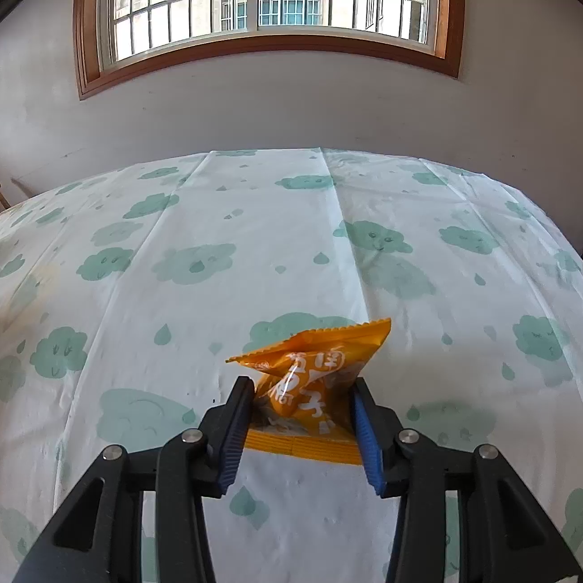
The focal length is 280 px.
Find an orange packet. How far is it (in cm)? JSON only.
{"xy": [310, 371], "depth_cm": 9.9}
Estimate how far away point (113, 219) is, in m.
0.248
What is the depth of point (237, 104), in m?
0.781
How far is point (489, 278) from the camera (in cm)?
19.3
